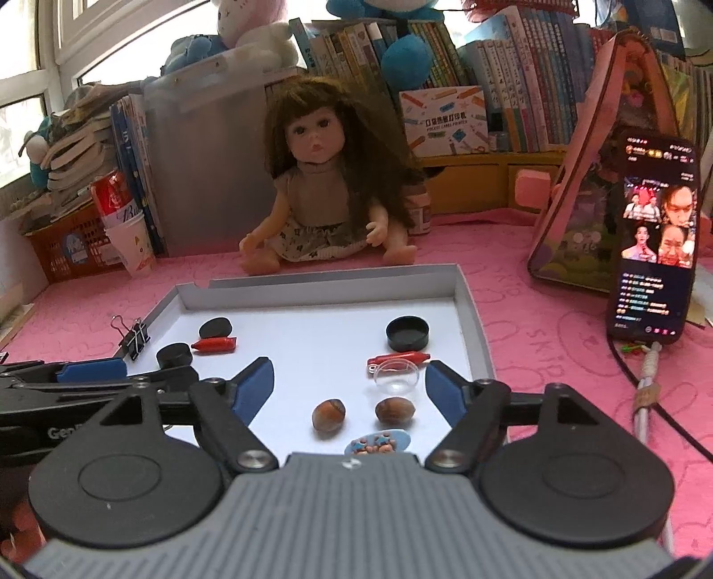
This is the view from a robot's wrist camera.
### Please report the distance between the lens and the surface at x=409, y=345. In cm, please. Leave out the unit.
24.4

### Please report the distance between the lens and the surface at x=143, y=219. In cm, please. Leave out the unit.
46.3

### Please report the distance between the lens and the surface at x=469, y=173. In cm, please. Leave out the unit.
42.0

